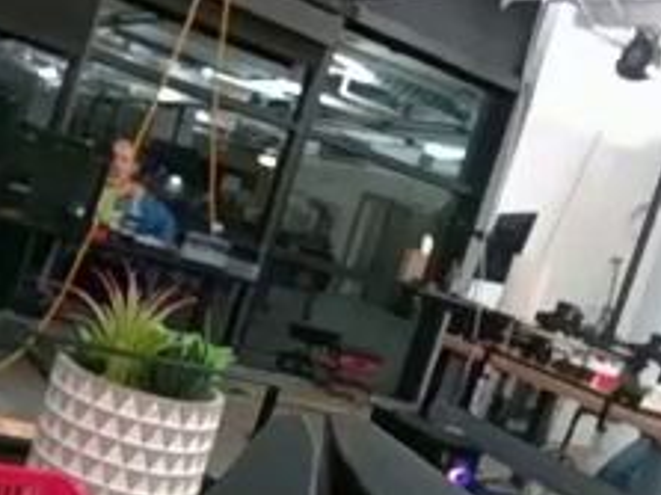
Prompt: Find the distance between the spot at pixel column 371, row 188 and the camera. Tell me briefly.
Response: The spot at pixel column 371, row 188 sits 4.85 metres from the camera.

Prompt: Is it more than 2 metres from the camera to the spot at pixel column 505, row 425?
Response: yes

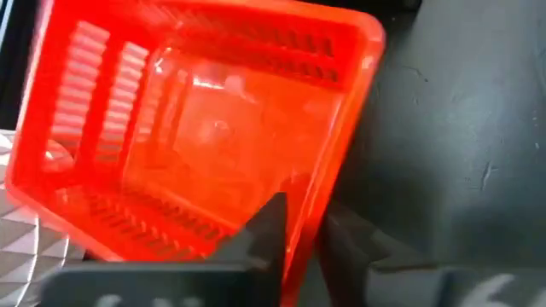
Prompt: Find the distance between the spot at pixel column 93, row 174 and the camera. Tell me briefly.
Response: The spot at pixel column 93, row 174 sits 0.17 metres from the camera.

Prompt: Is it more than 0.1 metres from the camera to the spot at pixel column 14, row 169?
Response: yes

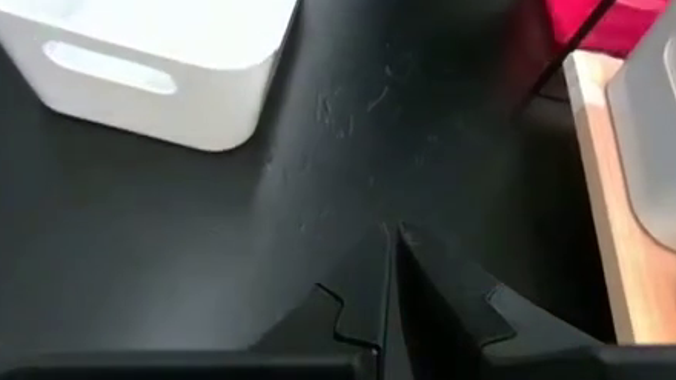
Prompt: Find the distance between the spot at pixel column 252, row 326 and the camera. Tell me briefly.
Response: The spot at pixel column 252, row 326 sits 0.24 metres from the camera.

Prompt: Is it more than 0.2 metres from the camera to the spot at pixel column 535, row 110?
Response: yes

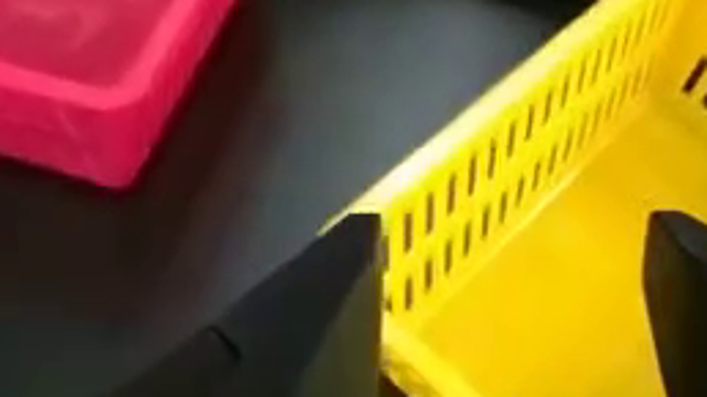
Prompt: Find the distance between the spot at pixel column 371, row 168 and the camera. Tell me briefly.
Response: The spot at pixel column 371, row 168 sits 0.25 metres from the camera.

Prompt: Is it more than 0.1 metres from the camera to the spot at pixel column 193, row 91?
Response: yes

